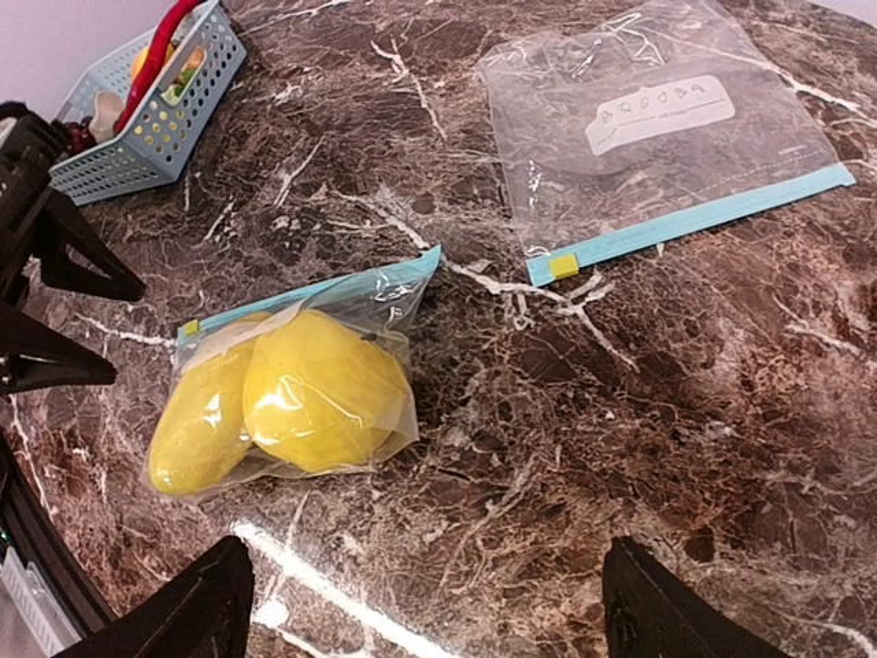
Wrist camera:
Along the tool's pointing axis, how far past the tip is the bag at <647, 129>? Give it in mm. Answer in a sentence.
Depth-wise, along the approach, the bag at <647, 129> lies in front of the fingers by 212 mm.

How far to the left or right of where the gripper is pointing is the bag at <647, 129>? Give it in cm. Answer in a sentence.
The side-to-side move that centers the gripper on the bag at <647, 129> is 13.3 cm right.

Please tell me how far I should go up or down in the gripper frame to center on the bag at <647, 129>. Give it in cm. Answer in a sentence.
In gripper coordinates, the vertical correction needed to align with the bag at <647, 129> is 9.1 cm up.

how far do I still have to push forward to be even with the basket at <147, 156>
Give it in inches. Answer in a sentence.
The gripper's remaining advance to be level with the basket at <147, 156> is 12.9 in.

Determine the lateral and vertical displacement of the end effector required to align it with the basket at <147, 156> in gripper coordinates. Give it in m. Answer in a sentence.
To line the gripper up with the basket at <147, 156> in its own frame, it should move 0.256 m left and 0.076 m up.

